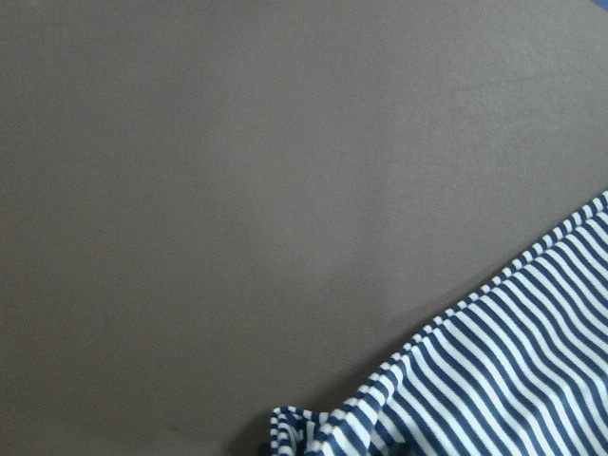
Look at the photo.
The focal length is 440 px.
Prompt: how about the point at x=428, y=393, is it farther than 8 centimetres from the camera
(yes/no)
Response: yes

